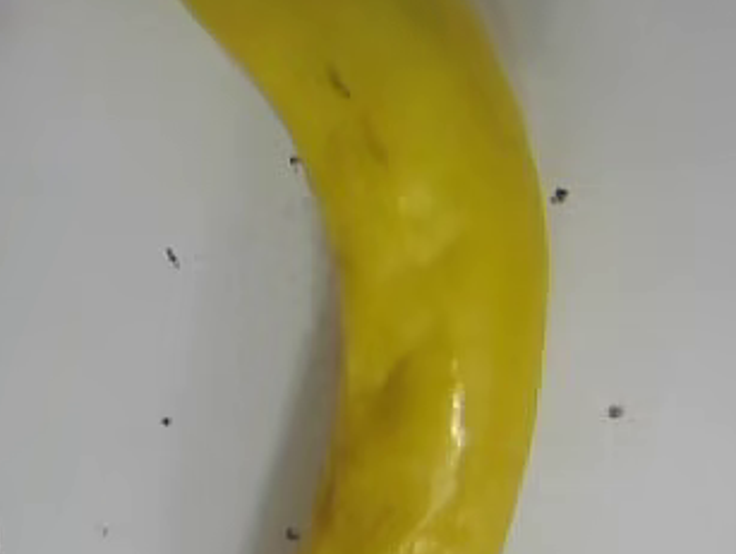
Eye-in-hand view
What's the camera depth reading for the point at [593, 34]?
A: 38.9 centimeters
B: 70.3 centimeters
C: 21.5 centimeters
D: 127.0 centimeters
C: 21.5 centimeters
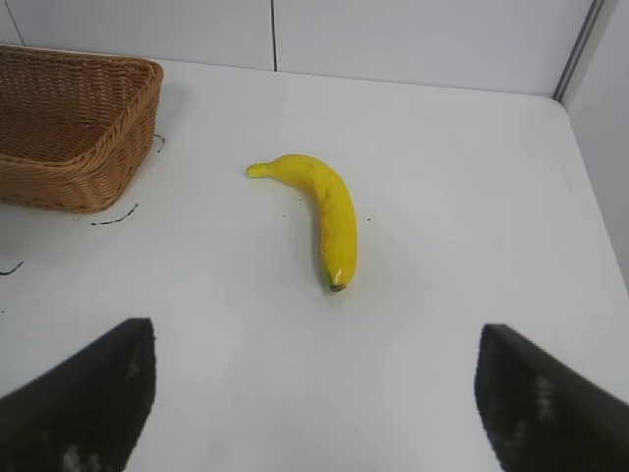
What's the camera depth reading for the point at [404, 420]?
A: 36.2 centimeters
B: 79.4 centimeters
A: 36.2 centimeters
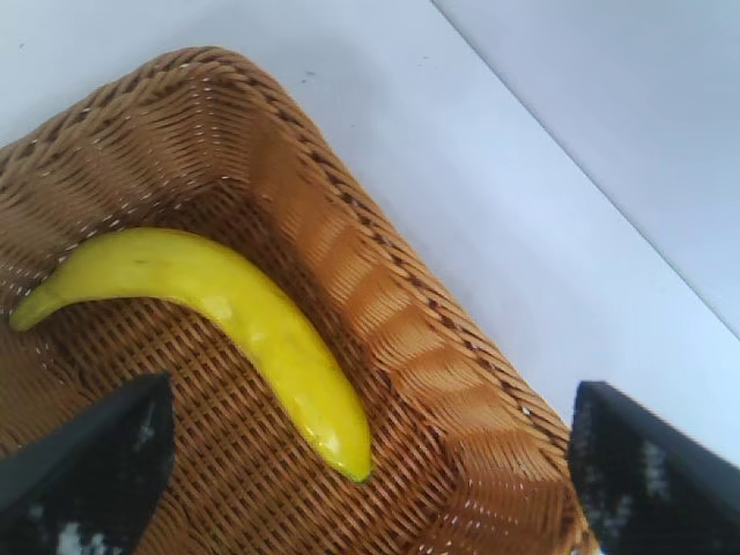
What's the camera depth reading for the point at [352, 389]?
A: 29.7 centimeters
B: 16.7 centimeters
A: 29.7 centimeters
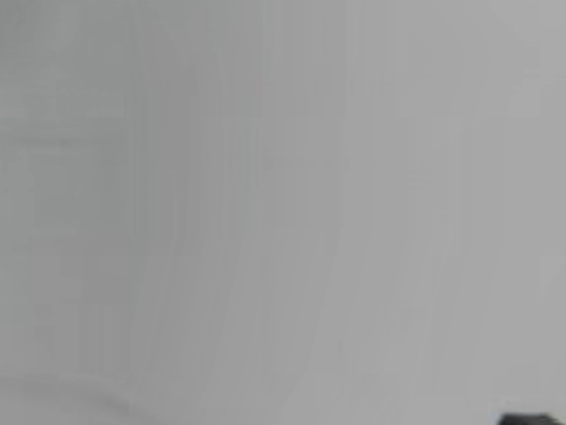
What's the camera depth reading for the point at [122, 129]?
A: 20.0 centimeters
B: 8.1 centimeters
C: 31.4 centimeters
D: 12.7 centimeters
C: 31.4 centimeters
